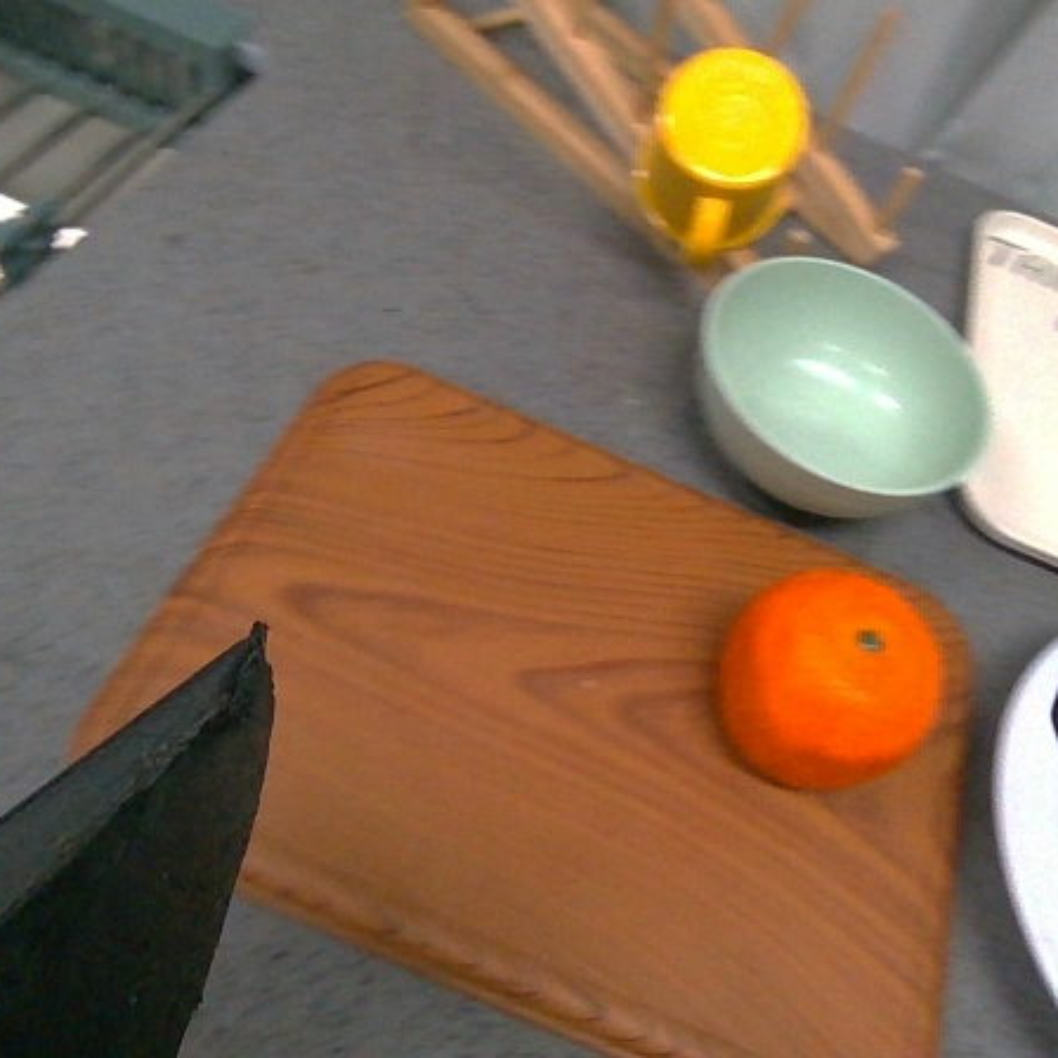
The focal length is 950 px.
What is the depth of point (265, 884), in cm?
29.3
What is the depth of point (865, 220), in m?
0.551
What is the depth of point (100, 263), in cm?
43.2
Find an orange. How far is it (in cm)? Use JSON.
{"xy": [830, 676], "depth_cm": 30.5}
